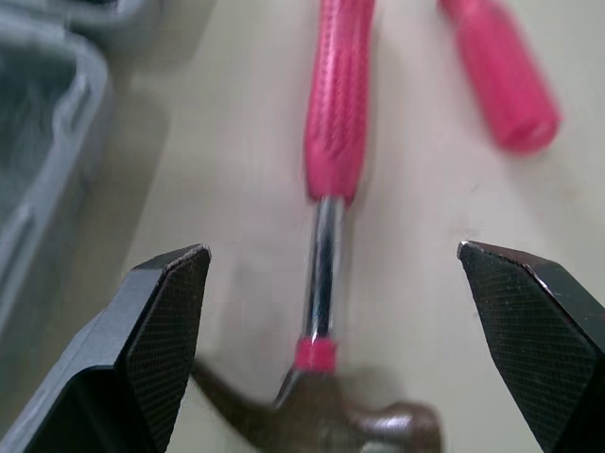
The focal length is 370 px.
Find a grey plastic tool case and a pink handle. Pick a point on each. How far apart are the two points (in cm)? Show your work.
Grey plastic tool case: pixel (49, 165), depth: about 10.1 cm
Pink handle: pixel (337, 120), depth: about 13.6 cm
Difference in the image plane: about 8.5 cm
Depth difference = 13.6 - 10.1 = 3.5 cm
Straight-line distance = sqrt(difference in the image plane^2 + depth difference^2) = sqrt(8.5^2 + 3.5^2) = 9.2 cm
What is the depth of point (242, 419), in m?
0.104
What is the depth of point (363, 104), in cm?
14.2
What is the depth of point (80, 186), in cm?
11.3
